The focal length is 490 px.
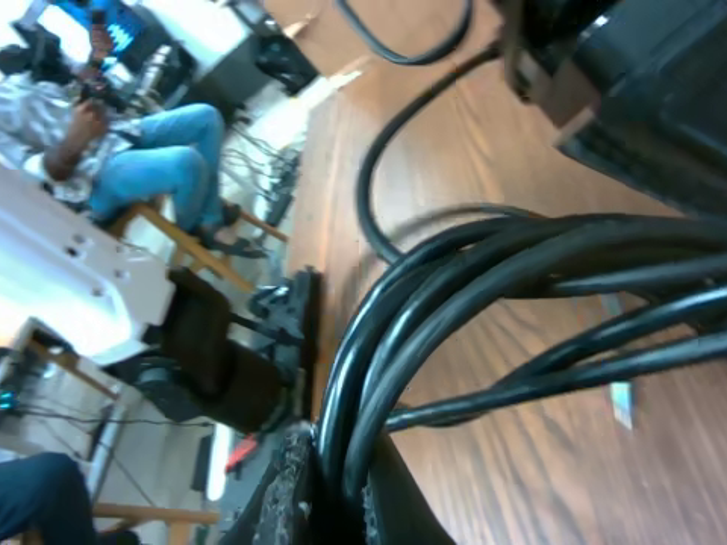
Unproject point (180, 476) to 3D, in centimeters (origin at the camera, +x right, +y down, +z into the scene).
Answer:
(-65.3, 72.7, 173.8)

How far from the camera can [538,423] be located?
0.971 ft

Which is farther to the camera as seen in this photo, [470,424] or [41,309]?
[470,424]

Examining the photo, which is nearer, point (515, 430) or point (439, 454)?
point (515, 430)

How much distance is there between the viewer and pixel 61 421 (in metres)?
2.01

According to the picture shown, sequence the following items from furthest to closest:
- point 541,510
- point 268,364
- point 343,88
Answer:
1. point 343,88
2. point 268,364
3. point 541,510

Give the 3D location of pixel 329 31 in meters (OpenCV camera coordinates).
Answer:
(-0.052, -0.364, 0.734)

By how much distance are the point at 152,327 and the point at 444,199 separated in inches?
11.12

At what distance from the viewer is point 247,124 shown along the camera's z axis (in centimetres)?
331.9

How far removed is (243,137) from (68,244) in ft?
10.11

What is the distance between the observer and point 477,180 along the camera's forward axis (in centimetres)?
44.9

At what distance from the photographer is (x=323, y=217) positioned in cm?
57.8

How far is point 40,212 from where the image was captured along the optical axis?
0.868 feet

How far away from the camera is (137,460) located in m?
1.94

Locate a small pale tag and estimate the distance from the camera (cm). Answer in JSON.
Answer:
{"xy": [620, 401], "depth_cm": 27.5}

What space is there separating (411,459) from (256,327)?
19.7 cm

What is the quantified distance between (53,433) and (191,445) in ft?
2.18

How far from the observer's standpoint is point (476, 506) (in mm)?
290
